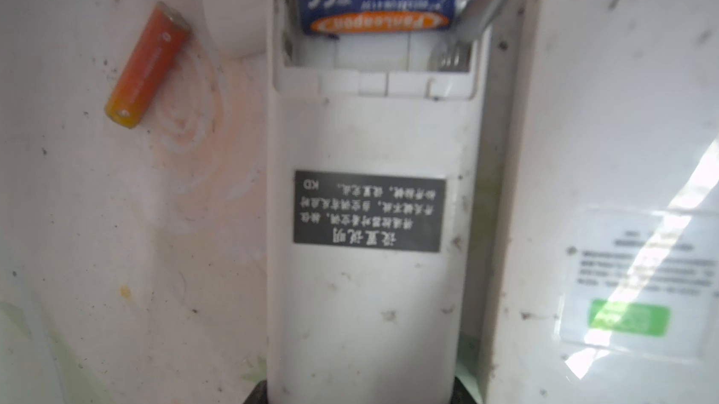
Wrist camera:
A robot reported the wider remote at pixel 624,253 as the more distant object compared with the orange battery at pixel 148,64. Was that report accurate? no
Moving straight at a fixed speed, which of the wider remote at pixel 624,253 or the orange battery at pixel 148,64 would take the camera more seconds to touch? the orange battery
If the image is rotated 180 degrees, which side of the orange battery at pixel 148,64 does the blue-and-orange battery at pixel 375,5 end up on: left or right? left
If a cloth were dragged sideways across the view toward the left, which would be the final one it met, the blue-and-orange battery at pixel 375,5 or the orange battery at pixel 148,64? the orange battery
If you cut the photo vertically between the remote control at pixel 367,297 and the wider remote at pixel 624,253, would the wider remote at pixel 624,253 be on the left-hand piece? no
